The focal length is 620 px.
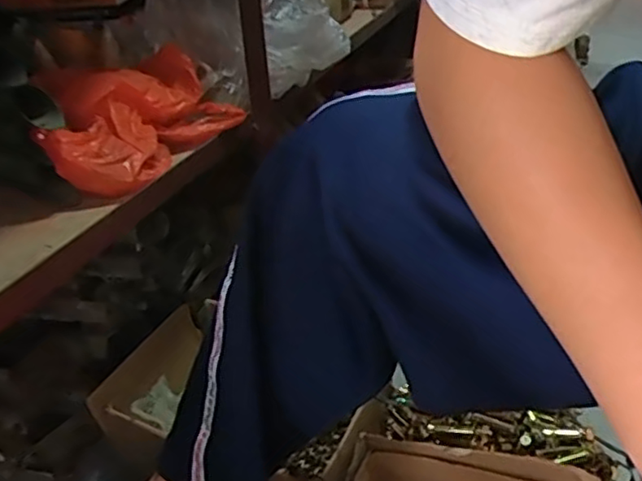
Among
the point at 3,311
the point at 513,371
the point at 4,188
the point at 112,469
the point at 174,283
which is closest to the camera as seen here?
the point at 513,371

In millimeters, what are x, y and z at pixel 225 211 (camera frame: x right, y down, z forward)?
(-142, -43, 928)

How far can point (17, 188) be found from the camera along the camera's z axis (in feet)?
2.072

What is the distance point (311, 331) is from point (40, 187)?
386mm

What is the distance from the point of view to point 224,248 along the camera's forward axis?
0.957 m

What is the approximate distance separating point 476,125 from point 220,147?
512 millimetres

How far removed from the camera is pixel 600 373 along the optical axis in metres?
0.252

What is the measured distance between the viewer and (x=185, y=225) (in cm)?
85.3

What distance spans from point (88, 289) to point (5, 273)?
197 millimetres

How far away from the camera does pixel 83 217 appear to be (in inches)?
23.43

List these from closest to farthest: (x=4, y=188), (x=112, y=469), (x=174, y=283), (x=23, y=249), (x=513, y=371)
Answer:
(x=513, y=371)
(x=23, y=249)
(x=4, y=188)
(x=112, y=469)
(x=174, y=283)

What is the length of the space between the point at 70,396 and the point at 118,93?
0.351 meters

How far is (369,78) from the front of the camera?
153.5 cm

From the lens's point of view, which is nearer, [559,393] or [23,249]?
[559,393]

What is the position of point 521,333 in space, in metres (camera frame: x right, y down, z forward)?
(0.118, 0.055, 0.365)

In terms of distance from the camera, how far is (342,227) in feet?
1.116

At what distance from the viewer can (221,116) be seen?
30.05 inches

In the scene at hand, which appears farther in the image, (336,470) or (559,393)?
(336,470)

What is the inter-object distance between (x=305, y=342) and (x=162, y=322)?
0.466 m

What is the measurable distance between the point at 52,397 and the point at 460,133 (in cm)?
57.5

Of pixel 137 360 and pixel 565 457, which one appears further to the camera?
pixel 137 360

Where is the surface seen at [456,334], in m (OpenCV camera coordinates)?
(0.079, 0.055, 0.364)

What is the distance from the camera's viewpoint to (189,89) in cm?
74.6
